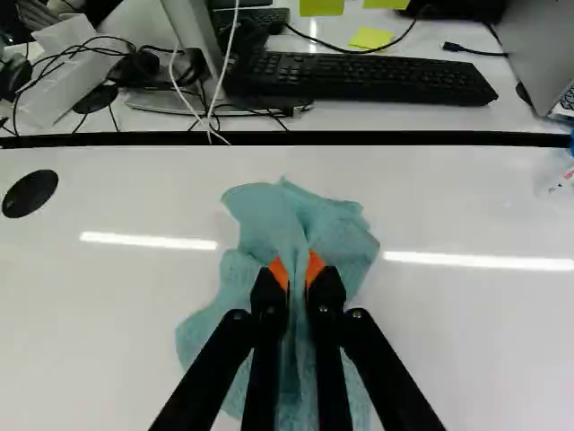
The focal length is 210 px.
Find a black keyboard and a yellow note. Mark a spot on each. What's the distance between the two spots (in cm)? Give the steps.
Black keyboard: at (378, 78), depth ≈ 34.7 cm
Yellow note: at (369, 38), depth ≈ 46.3 cm
Difference across the image ≈ 17.3 cm
Depth difference = 46.3 − 34.7 = 11.6 cm
Distance = √(difference across the image² + depth difference²) = √(17.3² + 11.6²) = 20.8 cm
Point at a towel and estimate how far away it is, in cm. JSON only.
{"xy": [285, 220], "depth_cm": 16.4}
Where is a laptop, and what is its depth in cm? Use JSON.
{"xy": [529, 44], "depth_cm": 34.9}
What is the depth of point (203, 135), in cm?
35.4
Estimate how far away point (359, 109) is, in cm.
35.9
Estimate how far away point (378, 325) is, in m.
0.21
